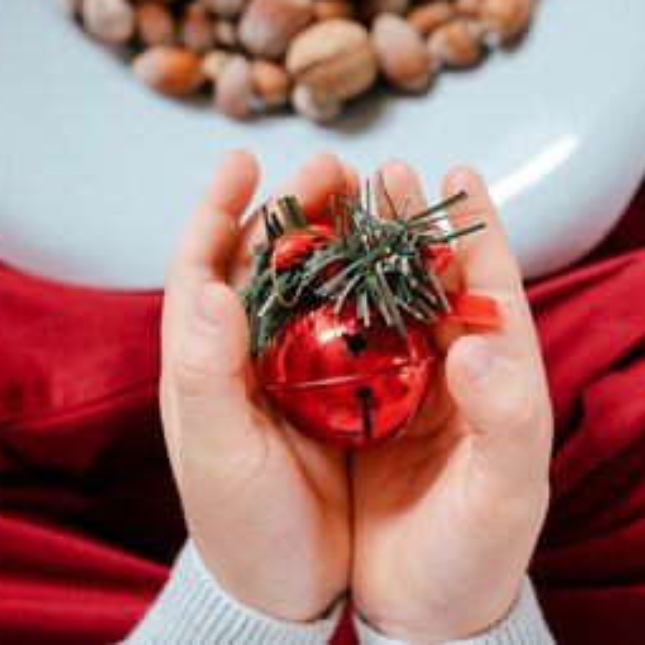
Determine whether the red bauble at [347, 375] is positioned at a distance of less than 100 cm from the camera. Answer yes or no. yes
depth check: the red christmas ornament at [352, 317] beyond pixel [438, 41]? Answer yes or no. no
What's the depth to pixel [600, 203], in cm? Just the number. 65.1
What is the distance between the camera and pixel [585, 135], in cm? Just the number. 65.0
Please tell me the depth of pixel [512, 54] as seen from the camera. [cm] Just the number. 68.0
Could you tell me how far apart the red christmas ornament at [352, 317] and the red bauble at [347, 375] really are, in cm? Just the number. 1.3
